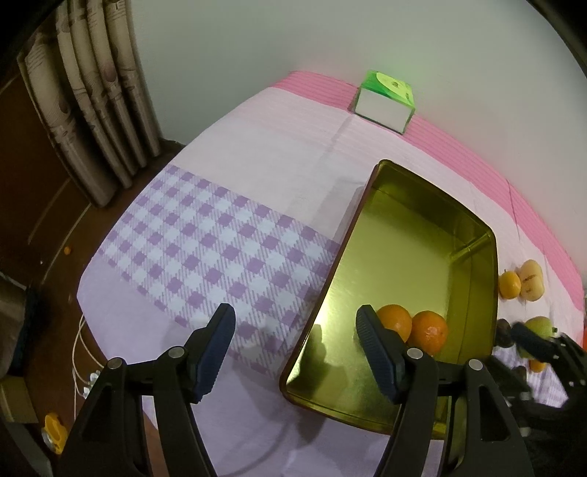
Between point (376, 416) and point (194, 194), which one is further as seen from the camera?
point (194, 194)

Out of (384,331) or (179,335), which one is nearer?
(384,331)

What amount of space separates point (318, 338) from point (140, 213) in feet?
0.722

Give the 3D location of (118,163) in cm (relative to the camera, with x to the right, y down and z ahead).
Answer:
(-72.3, -35.2, 66.7)

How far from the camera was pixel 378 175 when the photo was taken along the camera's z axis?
8.94 inches

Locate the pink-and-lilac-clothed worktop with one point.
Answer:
[257, 154]

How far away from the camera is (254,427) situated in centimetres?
13.6

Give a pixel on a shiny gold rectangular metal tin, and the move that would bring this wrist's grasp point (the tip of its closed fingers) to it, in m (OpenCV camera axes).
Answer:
(411,253), offset (0.126, -0.030, 0.090)

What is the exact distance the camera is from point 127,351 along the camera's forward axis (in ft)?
0.476

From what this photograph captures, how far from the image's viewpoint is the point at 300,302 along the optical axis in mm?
187

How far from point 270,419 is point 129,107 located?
1.050 meters

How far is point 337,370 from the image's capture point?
0.164 metres

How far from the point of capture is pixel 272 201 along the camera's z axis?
22.6 cm

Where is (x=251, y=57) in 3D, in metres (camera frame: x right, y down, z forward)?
(-0.106, -0.478, 0.405)

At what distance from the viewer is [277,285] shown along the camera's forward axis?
0.626 feet

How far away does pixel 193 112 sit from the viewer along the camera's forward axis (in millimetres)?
645

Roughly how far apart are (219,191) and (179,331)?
145mm

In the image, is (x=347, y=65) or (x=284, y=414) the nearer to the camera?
(x=284, y=414)
